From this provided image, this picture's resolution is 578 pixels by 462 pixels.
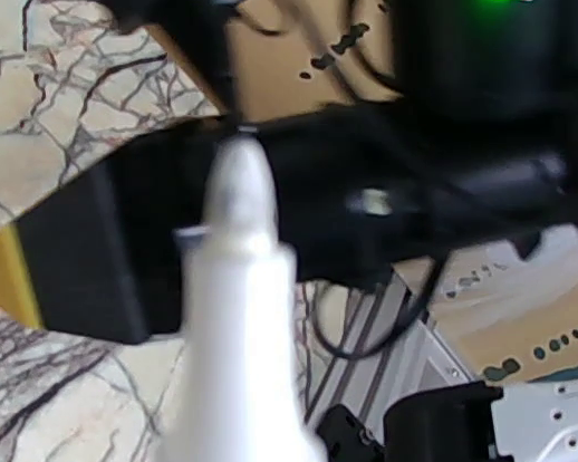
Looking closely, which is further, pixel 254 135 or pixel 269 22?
pixel 269 22

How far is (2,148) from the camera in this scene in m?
0.447

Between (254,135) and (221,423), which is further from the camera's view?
(254,135)

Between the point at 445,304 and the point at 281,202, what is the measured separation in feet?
1.766

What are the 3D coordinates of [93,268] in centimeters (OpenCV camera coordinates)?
(-5.9, 1.1, 22.0)

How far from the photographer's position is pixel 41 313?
8.82 inches

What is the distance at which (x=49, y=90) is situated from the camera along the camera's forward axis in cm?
50.9

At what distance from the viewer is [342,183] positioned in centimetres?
22.6

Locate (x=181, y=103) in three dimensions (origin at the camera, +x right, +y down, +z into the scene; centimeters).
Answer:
(-9.0, -10.8, 62.1)

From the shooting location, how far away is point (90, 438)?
38.7 cm

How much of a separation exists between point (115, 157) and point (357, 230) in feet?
0.252

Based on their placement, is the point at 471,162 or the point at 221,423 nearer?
the point at 221,423

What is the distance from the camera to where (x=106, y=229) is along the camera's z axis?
0.217 meters

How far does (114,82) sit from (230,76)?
35.9 centimetres

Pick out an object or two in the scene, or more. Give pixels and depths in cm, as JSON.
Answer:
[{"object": "pen", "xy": [237, 403], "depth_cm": 5.1}]

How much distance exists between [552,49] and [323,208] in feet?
0.278

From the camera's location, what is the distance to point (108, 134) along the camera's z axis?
53.2 centimetres

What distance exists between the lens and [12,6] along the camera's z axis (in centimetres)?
52.7
